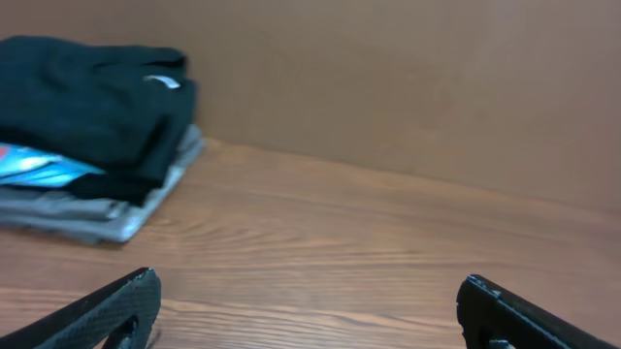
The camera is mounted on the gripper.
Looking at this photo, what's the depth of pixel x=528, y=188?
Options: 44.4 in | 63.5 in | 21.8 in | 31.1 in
31.1 in
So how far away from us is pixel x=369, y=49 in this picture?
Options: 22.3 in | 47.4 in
22.3 in
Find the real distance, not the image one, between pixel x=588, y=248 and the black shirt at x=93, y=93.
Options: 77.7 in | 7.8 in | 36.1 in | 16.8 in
36.1 in
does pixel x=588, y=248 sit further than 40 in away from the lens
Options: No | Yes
No
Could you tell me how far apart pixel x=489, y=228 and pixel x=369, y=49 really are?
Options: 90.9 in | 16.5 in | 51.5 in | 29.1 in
16.5 in
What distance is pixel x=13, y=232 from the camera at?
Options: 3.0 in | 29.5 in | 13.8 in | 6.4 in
13.8 in
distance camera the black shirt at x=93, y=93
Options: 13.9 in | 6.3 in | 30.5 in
13.9 in
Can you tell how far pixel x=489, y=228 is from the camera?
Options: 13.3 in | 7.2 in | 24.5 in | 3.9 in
24.5 in
